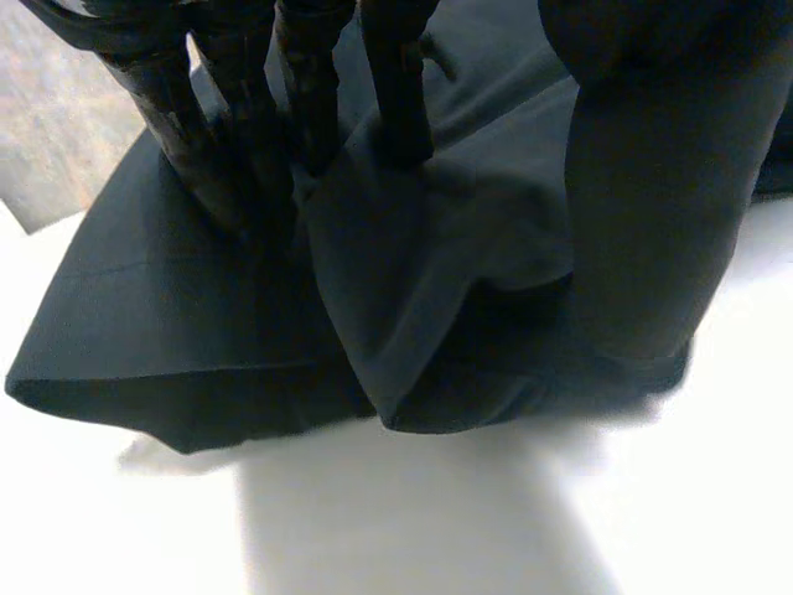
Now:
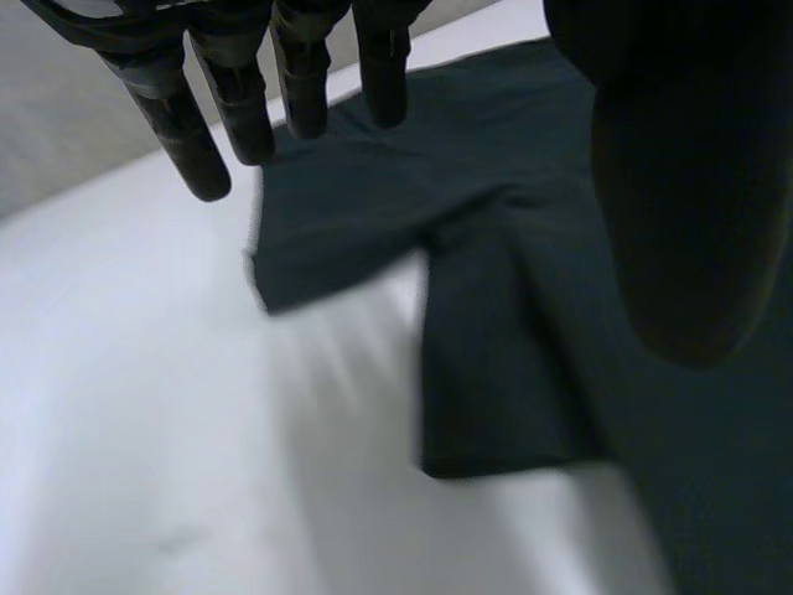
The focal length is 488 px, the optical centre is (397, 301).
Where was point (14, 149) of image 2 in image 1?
[77, 153]
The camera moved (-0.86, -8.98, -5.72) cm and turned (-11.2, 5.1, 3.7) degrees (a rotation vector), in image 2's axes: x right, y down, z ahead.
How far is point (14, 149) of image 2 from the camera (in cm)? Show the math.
Same point in image 1: (77, 153)
Lens distortion: small
Corrected for the turn = (77, 153) rotated by (11.2, -5.1, -3.7) degrees = (-34, 52)
Disparity in y = 52 - 149 = -97 px
Pixels from centre = 52 - 301 = -249 px
Depth = (focal length × move down - pixels from centre × move ahead) / disparity = (488 × (-8.98) - (-249) × (-5.72)) / (-97) = (-4382.24 - 1424.28) / (-97) = -5806.52 / (-97) = 59.9 cm
